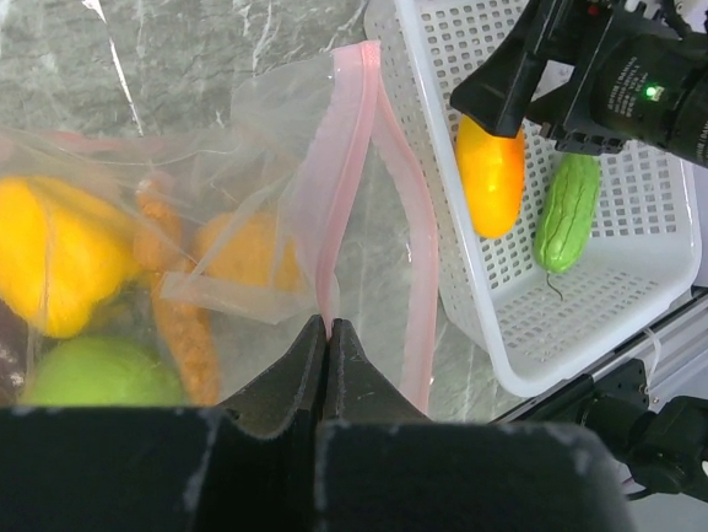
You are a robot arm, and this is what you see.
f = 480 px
pixel column 265, row 171 → pixel column 634, row 66 length (cm): 24.2
depth to pixel column 61, row 130 (cm): 29.7
pixel column 634, row 66 distance from viewpoint (cm): 26.9
lens-to-pixel column 594, row 176 distance (cm): 45.0
